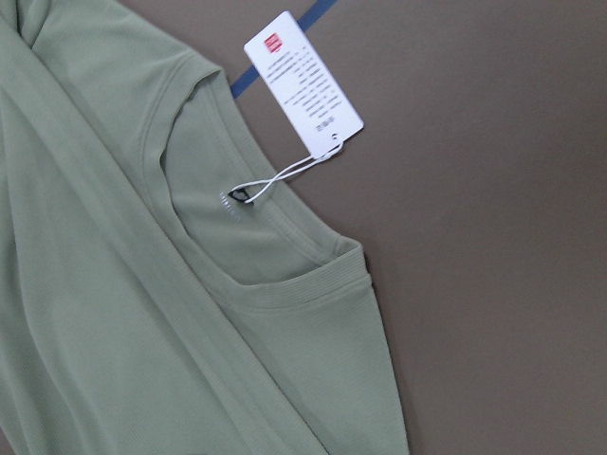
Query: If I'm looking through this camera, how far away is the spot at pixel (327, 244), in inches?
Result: About 11.0 in
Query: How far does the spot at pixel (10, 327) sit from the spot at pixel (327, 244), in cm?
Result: About 26.7 cm
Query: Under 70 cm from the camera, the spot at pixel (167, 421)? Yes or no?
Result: Yes
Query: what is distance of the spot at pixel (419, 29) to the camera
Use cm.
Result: About 26.5 cm
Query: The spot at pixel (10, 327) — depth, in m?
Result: About 0.347 m
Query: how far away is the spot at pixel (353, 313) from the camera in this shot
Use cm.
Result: About 27.5 cm
